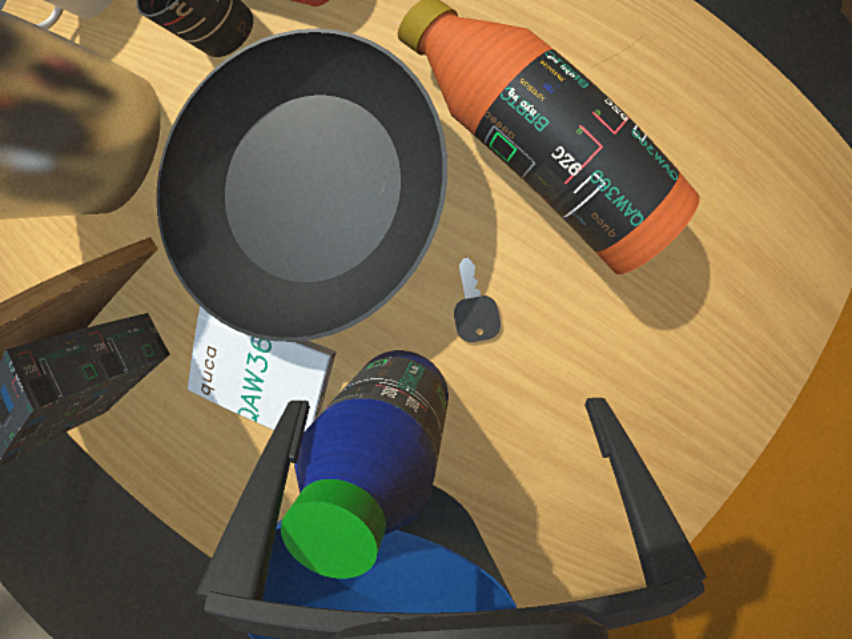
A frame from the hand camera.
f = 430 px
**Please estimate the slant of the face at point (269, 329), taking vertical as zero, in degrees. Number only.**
23

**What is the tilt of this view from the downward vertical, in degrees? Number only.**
11

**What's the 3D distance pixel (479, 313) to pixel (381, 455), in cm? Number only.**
11.2

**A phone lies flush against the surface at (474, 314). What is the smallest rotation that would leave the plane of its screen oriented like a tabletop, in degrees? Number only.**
0

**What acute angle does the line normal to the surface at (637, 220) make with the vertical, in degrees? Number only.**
24

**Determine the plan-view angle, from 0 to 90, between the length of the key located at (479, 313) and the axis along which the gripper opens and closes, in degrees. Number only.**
79

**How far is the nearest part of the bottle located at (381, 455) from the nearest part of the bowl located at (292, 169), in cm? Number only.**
2.3

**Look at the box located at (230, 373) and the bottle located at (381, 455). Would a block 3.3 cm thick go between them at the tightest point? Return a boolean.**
false

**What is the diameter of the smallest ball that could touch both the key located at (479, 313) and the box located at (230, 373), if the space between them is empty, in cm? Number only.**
7.0

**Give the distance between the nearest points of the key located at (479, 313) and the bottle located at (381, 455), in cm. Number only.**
2.1

